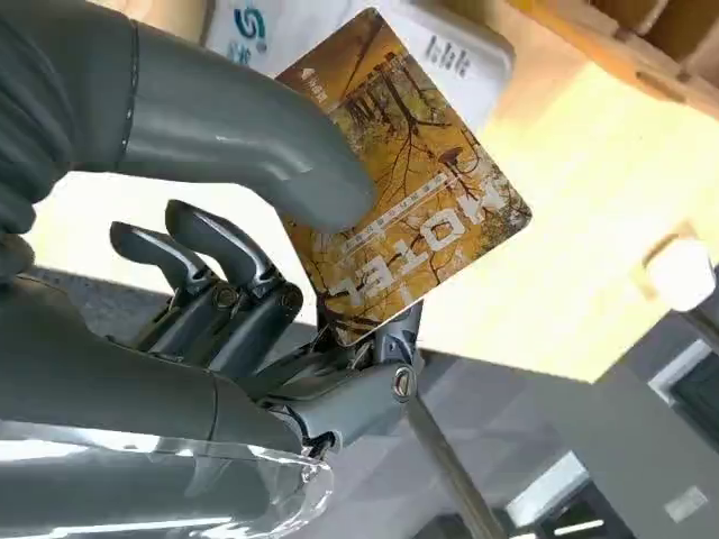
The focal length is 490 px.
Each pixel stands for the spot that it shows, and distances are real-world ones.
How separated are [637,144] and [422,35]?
0.21m

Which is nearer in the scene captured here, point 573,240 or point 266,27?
point 266,27

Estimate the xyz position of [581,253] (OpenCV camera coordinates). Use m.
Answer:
(0.173, -0.013, 0.375)

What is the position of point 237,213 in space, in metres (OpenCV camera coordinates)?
(-0.059, -0.027, 0.236)

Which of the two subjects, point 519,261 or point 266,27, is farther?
point 519,261

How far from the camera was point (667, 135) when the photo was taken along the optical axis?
0.33 meters

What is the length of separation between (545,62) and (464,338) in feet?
0.69

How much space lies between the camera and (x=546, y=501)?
313.3 cm

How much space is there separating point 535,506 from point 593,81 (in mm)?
3456

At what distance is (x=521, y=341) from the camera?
1.406ft

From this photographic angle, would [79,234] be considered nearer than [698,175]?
Yes

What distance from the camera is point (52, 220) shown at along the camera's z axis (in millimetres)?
204

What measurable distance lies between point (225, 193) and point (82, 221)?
6.1 cm

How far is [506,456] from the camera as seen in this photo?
265.1 cm

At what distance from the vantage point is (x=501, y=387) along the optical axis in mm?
2121

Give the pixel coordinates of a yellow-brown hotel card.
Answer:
(407, 192)

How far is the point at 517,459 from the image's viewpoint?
276.3 cm

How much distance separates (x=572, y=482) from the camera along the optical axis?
3.12 metres
